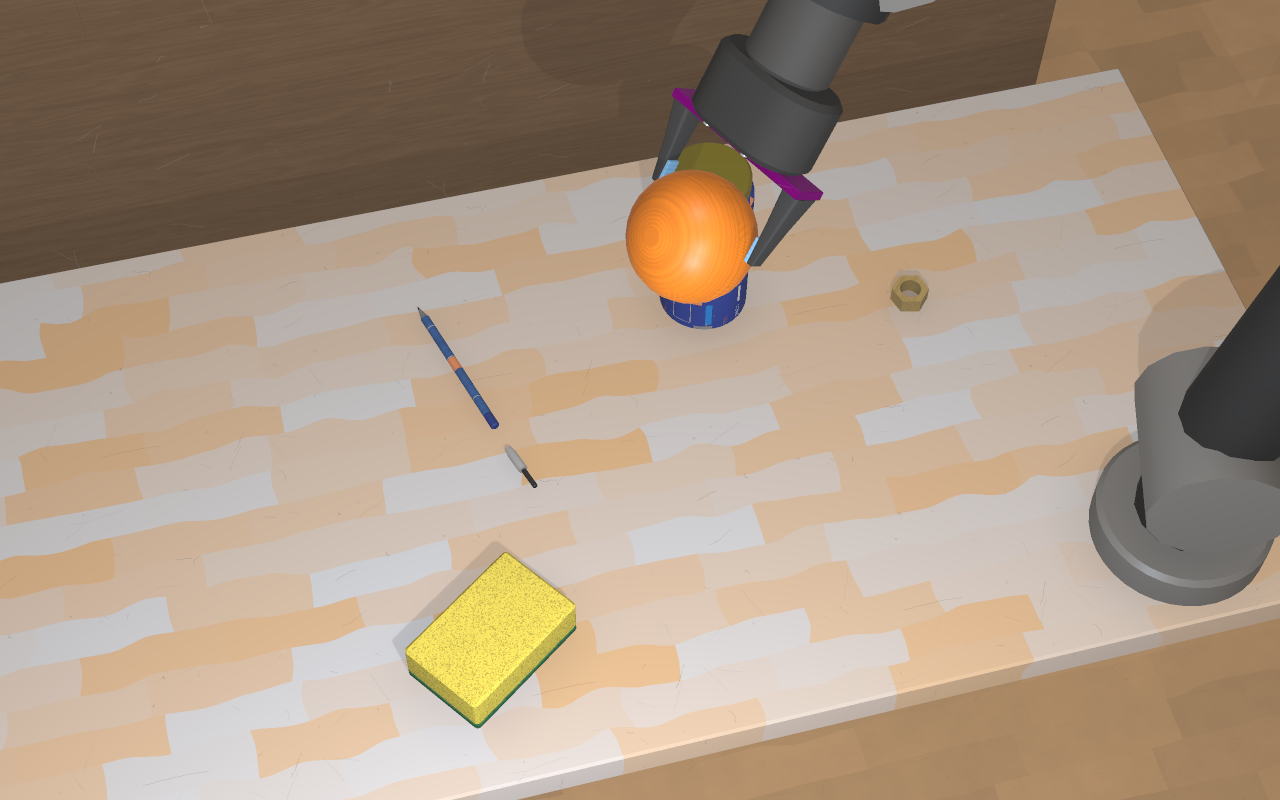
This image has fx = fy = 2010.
Measure the sponge @ (491, 639) to the plug @ (520, 465), straight line. Answer in feet.
0.5 ft
Measure the surface at (506, 691) to the pen @ (458, 370), straight line. Answer in feet.
0.9 ft
Measure the surface at (1256, 395) to the nut @ (911, 286), straight line. Answer in feet.
1.2 ft
Measure the surface at (861, 299) to the surface at (125, 493), straight line. Answer in feet.
1.9 ft
Measure the surface at (1241, 344) to the surface at (1264, 490), straight line. Answer in feet.
0.4 ft
the depth at the nut @ (911, 286)? Answer in feet.
5.3 ft
Tell me the distance from the camera to the surface at (1172, 509). Answer in feet.
4.5 ft
